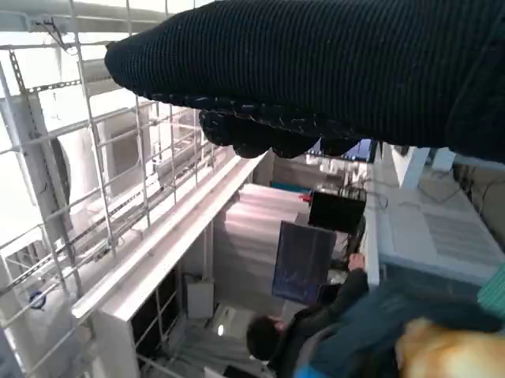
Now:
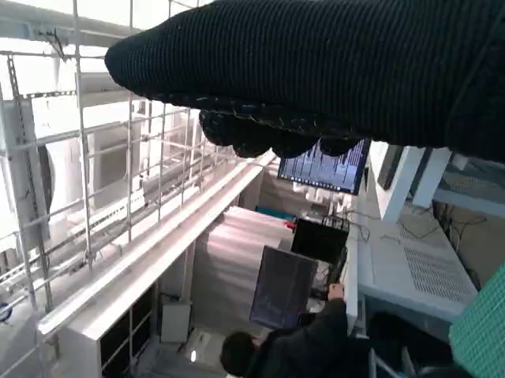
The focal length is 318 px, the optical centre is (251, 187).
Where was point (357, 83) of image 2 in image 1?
on the gripper
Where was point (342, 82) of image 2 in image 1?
on the gripper
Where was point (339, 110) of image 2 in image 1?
on the gripper
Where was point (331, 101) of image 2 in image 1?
on the gripper
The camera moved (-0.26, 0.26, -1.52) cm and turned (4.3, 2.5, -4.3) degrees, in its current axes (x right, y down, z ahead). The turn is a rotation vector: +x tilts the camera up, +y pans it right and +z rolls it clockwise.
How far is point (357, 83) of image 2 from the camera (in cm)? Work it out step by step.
Same point in image 1: it moves with the camera, so can't triangulate
Depth ≈ 5.9 cm
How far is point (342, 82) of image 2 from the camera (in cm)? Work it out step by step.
Same point in image 1: it moves with the camera, so can't triangulate
Depth ≈ 5.9 cm
